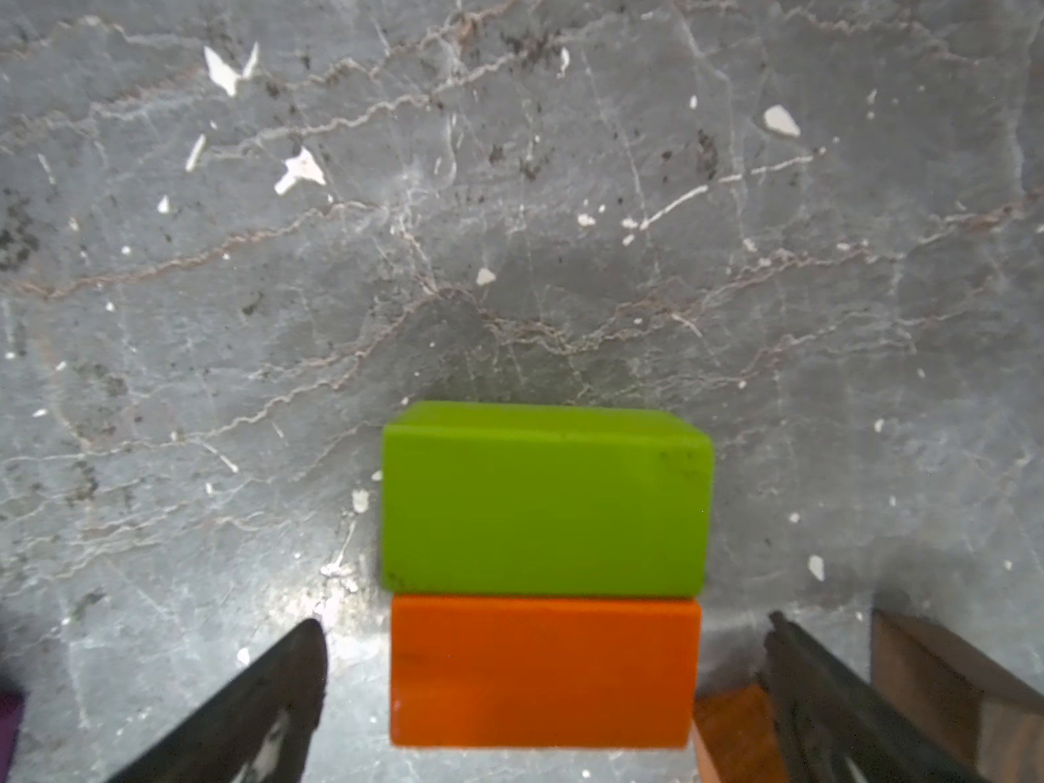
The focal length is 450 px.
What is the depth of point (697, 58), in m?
0.102
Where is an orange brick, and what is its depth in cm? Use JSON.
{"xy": [543, 669], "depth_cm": 8.4}
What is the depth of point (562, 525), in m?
0.083
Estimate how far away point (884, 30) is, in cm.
10.4
